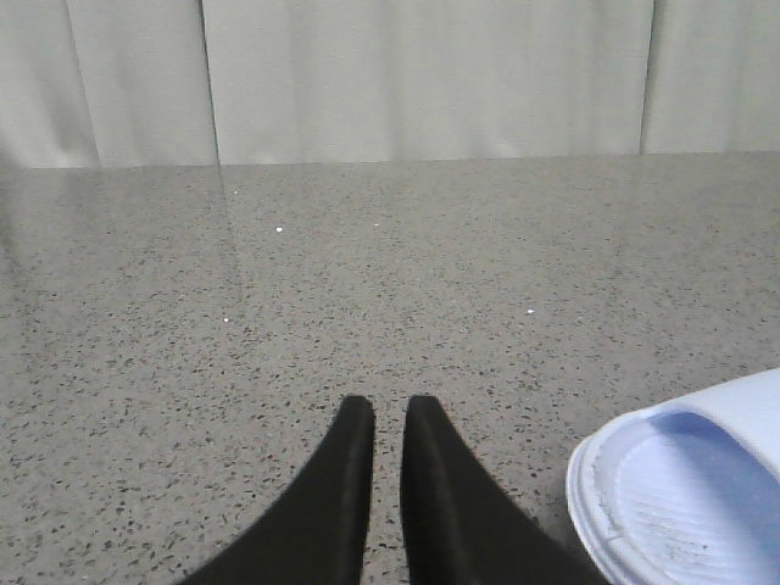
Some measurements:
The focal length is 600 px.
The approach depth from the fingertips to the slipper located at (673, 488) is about 54 mm.
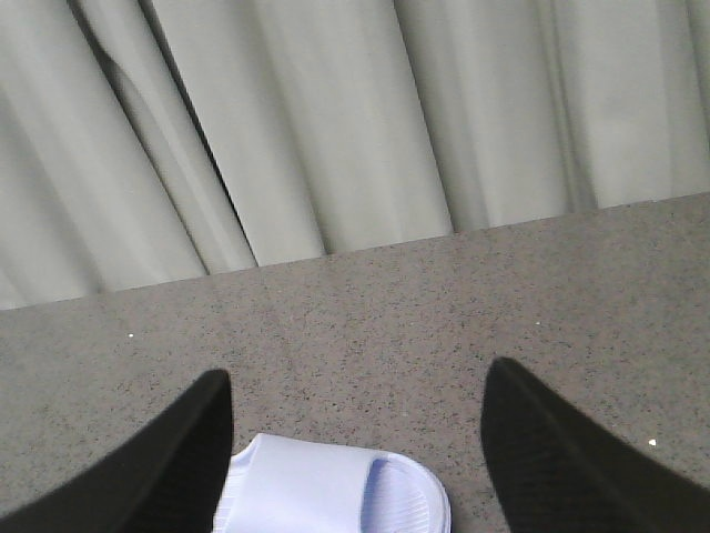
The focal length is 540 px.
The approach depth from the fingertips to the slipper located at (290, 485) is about 159 mm.
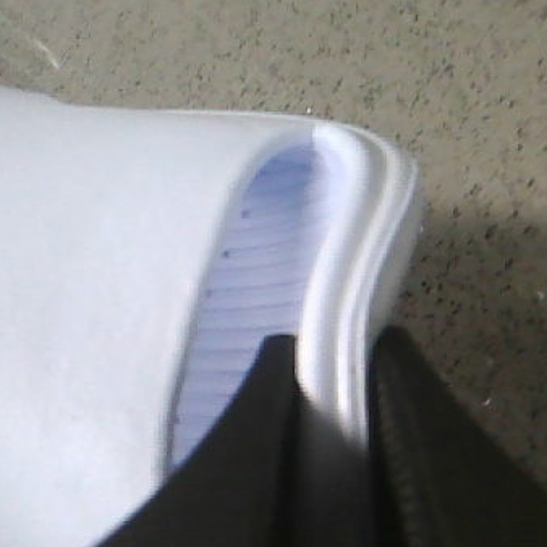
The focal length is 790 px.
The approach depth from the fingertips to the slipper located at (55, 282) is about 22 mm.
